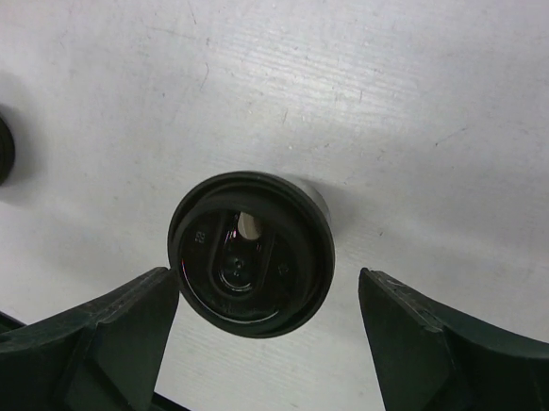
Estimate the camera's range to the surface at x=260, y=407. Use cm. Roughly 31.8 centimetres.
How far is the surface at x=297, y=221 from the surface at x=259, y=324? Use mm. 57 millimetres or so.
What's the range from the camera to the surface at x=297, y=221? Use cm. Estimated at 16.9 centimetres.
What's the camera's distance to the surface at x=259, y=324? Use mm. I'd say 183 millimetres.
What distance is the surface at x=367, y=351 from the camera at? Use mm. Looks like 280 millimetres.
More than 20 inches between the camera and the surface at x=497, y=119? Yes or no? no
